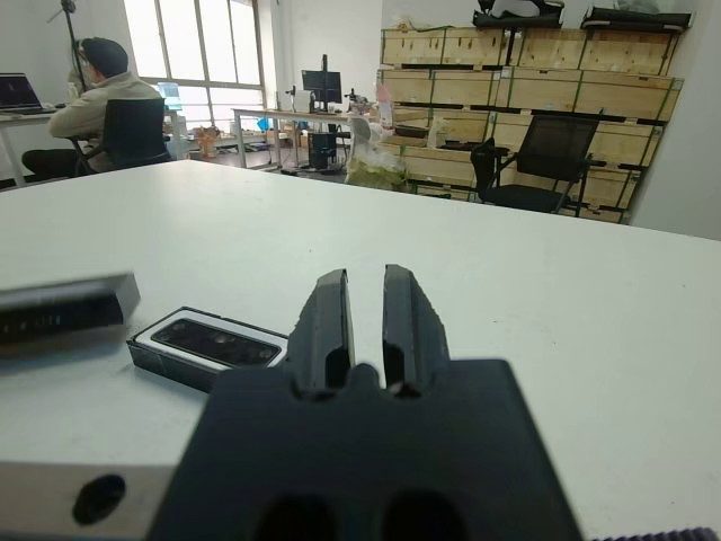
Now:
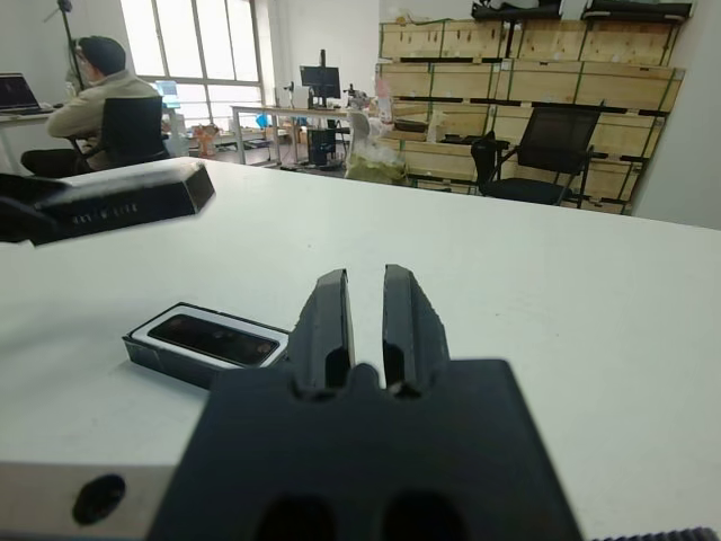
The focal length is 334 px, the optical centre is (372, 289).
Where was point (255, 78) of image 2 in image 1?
[257, 81]
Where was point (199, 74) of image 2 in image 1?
[202, 77]
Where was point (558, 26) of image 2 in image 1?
[558, 35]
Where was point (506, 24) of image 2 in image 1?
[507, 32]
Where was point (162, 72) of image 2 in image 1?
[164, 74]
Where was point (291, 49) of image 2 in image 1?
[293, 53]
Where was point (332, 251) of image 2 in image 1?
[333, 256]
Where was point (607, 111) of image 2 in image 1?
[606, 119]
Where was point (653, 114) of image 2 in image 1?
[652, 123]
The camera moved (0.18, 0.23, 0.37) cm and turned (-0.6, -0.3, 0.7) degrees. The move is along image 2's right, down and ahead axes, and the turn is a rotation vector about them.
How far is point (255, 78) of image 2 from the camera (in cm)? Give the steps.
Same point in image 1: (257, 81)
Lens distortion: small
With the camera's turn undone = (257, 81) rotated by (0.6, 0.3, -0.7) degrees = (256, 78)
Shift in x = 256 − 255 = 1 px, too small to triangulate
Estimated depth ≈ 459.1 cm
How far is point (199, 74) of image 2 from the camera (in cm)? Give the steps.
Same point in image 1: (202, 77)
Lens distortion: small
With the camera's turn undone = (202, 77) rotated by (0.6, 0.3, -0.7) degrees = (200, 75)
Shift in x = 200 − 199 = 1 px, too small to triangulate
Estimated depth ≈ 391.3 cm
